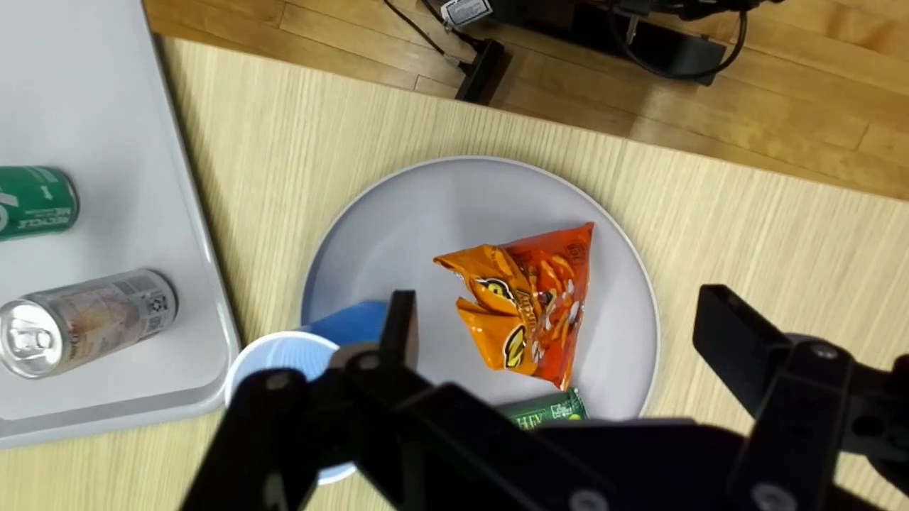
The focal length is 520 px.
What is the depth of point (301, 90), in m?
0.389
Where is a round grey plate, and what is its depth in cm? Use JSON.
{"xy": [459, 203], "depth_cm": 37.7}
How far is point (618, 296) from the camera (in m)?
0.366
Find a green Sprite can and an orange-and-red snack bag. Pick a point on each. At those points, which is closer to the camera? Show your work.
Green Sprite can: at (39, 201), depth ~ 39.5 cm
Orange-and-red snack bag: at (525, 275), depth ~ 31.9 cm
Compare the depths: 31.9 < 39.5
Closer: orange-and-red snack bag
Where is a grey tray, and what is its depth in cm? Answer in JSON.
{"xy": [86, 112], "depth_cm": 41.8}
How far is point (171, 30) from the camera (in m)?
1.178
